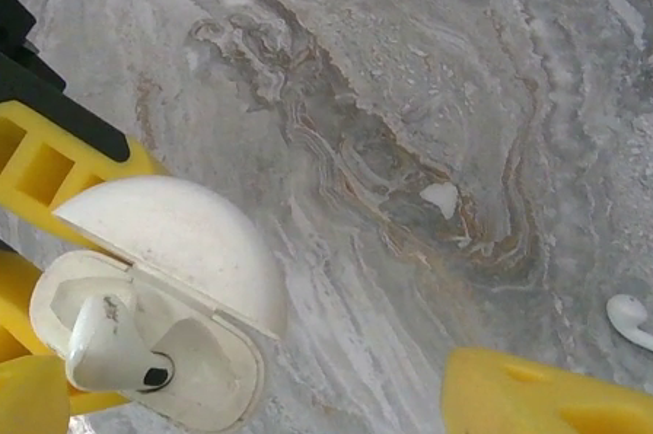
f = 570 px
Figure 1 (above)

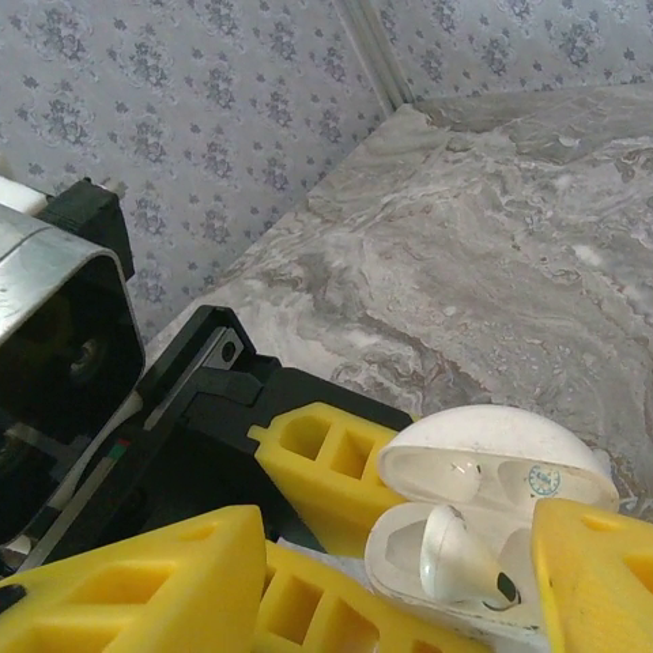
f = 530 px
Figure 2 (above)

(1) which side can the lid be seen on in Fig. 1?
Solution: Left
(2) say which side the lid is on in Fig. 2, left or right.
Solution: Right
